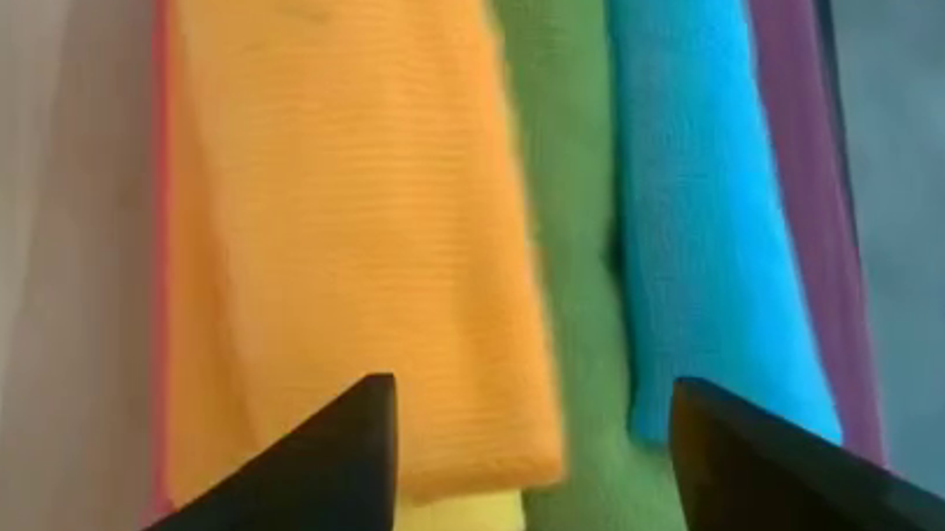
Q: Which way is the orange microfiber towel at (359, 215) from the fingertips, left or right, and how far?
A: 2.7 centimetres left
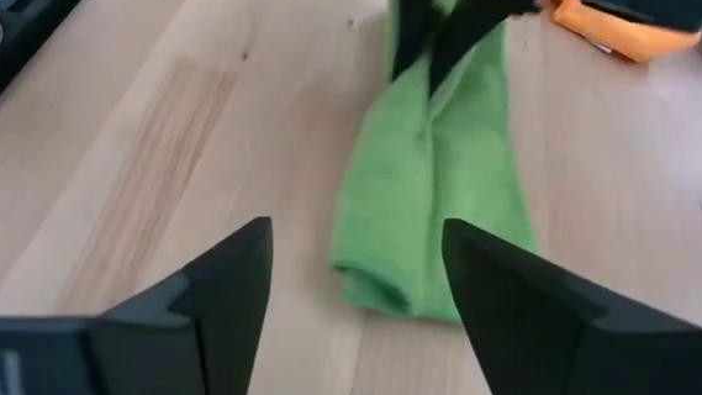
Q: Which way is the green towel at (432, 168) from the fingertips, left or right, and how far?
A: 5.0 centimetres right
